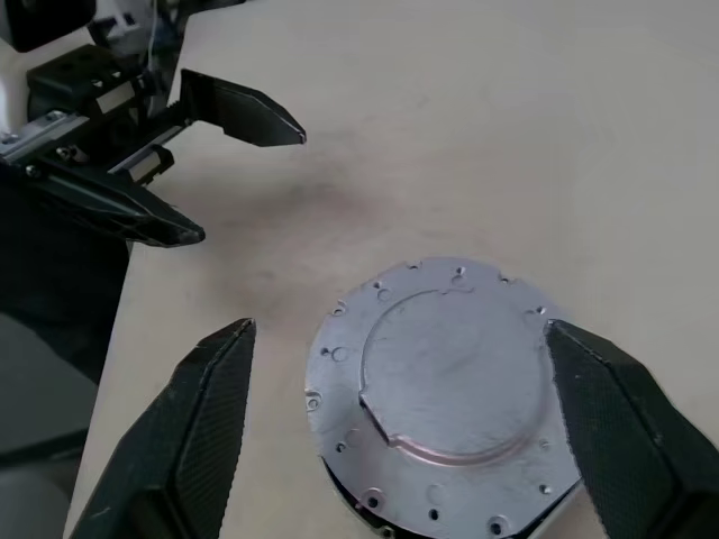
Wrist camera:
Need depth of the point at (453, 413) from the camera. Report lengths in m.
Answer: 0.119
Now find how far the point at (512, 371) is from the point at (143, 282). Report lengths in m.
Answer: 0.212
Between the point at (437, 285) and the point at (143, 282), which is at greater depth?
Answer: point at (143, 282)
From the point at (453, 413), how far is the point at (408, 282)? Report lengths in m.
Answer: 0.047
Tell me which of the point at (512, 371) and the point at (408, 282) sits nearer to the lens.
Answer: point at (512, 371)
